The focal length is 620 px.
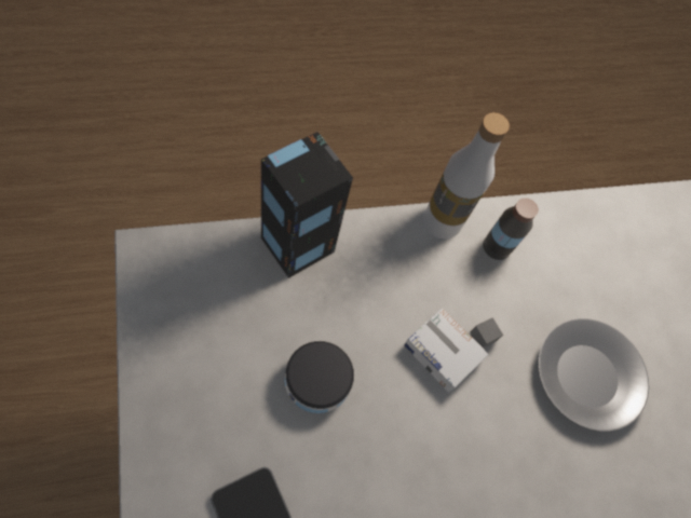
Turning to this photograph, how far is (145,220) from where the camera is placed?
165.6 cm

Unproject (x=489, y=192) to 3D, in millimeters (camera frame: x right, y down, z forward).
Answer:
(426, -196, 1831)

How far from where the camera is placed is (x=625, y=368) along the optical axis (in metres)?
0.84

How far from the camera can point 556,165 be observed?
1904 millimetres

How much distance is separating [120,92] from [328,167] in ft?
4.44

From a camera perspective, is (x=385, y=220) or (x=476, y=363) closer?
(x=476, y=363)

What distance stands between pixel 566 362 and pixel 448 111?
1.26m

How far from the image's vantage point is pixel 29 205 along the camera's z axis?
163.3 centimetres

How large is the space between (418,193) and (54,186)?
1.00m

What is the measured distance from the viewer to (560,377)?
82.7cm

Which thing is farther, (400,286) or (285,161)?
(400,286)

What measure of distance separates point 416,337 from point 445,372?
0.189 feet

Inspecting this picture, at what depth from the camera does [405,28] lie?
6.792ft

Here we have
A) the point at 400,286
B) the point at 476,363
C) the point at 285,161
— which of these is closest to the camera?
the point at 285,161

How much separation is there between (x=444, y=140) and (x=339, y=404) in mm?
1292

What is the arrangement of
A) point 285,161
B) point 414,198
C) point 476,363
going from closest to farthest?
point 285,161, point 476,363, point 414,198

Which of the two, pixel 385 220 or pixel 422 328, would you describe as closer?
pixel 422 328

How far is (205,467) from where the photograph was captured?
0.73 metres

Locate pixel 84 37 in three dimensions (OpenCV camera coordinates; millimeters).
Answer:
(-795, -676, 1890)

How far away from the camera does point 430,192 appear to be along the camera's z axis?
1.80m

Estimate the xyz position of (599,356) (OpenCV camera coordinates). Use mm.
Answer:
(347, 133, 846)

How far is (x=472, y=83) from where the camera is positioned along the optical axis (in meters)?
2.00

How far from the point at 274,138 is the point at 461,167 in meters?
1.14
